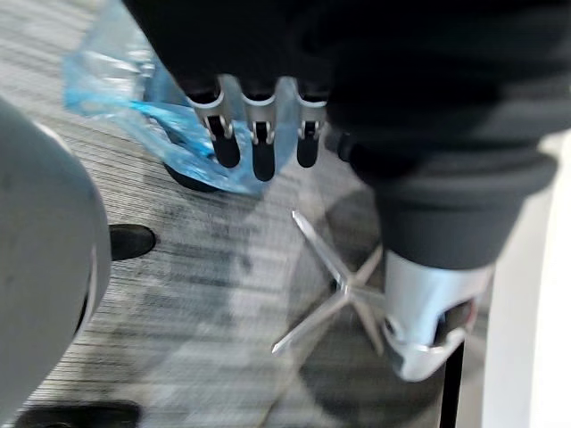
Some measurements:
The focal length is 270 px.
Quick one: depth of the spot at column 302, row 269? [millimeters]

around 651 millimeters

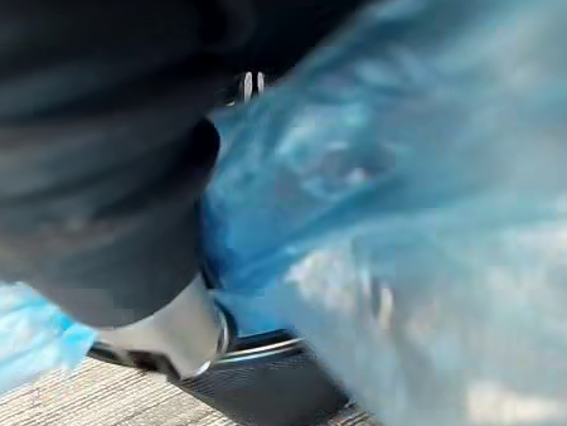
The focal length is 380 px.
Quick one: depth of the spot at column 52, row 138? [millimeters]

around 62 millimeters

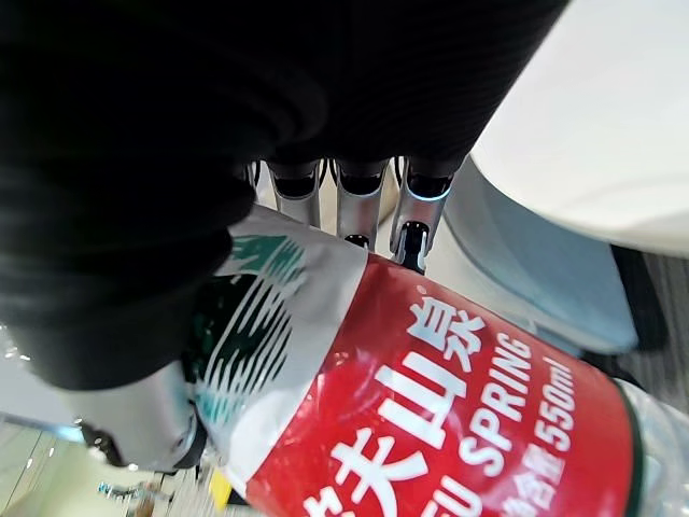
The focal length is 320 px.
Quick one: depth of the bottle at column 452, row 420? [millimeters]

around 70 millimeters

